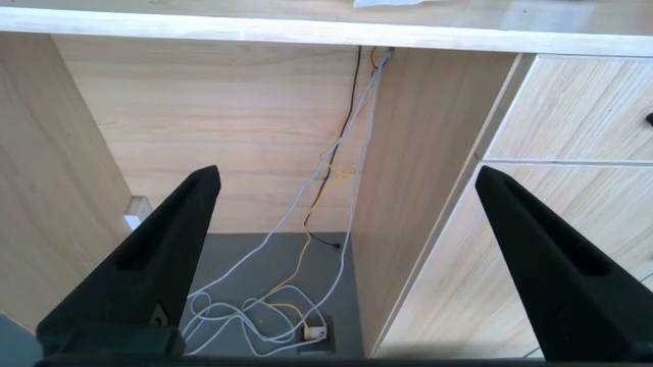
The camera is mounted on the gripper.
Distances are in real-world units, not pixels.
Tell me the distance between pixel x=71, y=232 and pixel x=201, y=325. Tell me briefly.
About 45.9 cm.

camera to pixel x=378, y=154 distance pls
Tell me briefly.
It's about 86.4 cm away.

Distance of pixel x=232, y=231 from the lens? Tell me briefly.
It's 127.0 cm away.

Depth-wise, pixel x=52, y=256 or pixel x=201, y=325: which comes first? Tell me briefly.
Pixel x=52, y=256.

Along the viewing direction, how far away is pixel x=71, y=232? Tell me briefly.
Approximately 82.3 cm.

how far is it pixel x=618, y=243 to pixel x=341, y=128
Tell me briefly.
Estimated: 64.0 cm.

